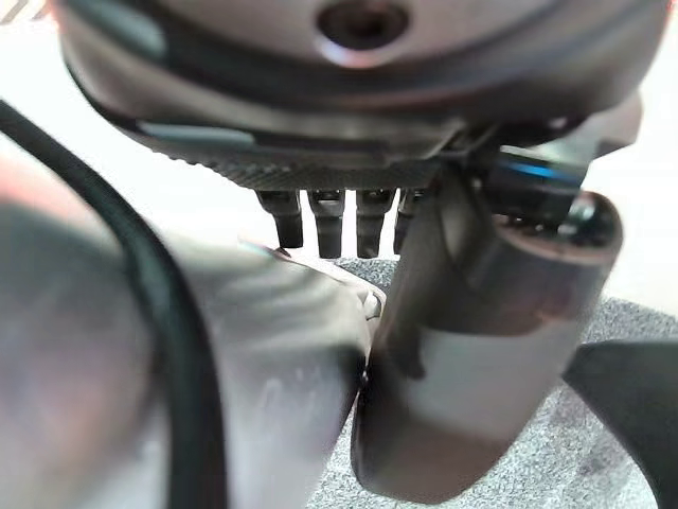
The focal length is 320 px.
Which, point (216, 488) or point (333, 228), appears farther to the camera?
point (333, 228)

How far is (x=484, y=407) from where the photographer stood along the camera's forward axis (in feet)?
0.232

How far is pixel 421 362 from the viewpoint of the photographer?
7.2 cm

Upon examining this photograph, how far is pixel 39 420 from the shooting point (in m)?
0.068

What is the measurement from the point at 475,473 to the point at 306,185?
0.293ft

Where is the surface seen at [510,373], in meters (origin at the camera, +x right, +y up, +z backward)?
(0.031, -0.021, -0.065)

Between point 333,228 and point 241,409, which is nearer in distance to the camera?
point 241,409

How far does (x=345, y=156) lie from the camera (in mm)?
62

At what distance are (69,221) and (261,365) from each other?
48 mm

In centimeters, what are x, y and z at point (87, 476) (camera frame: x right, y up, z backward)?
(-5.9, -4.6, -7.1)

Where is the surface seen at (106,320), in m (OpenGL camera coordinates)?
(-0.043, -0.009, -0.057)

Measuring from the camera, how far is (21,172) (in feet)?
0.207

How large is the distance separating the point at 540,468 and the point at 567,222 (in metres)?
0.588

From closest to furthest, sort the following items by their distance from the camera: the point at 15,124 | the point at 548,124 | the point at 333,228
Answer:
the point at 548,124
the point at 15,124
the point at 333,228

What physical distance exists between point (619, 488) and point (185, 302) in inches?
26.95

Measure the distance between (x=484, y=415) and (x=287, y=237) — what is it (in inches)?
4.49

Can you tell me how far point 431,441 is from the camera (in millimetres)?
80

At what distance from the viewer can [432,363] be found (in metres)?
0.070

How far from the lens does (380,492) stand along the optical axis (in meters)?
0.098

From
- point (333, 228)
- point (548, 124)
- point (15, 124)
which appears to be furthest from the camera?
point (333, 228)

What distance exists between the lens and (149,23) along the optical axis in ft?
0.135

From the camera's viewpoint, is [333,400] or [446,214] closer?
[446,214]
